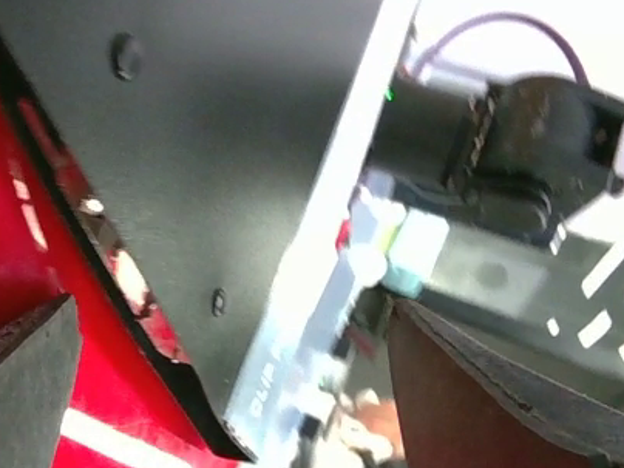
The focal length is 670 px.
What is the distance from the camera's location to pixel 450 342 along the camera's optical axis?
118 millimetres

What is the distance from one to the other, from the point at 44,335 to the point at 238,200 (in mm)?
84

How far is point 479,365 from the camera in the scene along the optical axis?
10.7 centimetres

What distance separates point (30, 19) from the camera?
0.320 feet

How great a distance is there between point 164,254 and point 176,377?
0.154ft

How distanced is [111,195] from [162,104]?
24 millimetres

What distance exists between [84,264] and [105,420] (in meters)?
0.051

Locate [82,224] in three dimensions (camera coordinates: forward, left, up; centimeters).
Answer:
(13.2, 4.7, 0.2)

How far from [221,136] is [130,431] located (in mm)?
89

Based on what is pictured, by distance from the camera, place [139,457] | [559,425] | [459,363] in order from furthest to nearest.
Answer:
[139,457] → [459,363] → [559,425]

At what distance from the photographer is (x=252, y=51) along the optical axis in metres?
0.176

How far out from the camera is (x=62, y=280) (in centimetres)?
13.8

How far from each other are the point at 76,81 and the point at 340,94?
0.162 meters

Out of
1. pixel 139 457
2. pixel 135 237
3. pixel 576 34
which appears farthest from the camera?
pixel 576 34

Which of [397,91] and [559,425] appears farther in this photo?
[397,91]

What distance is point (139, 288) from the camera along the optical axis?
0.151 metres

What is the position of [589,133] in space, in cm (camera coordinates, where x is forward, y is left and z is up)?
(39.0, -15.3, 5.6)

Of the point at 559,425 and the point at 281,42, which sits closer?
the point at 559,425

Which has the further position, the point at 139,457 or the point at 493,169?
the point at 493,169

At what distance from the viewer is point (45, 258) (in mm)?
130

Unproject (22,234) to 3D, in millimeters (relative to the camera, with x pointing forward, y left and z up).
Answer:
(121, 55, 0)

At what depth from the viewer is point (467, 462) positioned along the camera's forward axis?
10.2cm

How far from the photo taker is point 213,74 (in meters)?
0.158
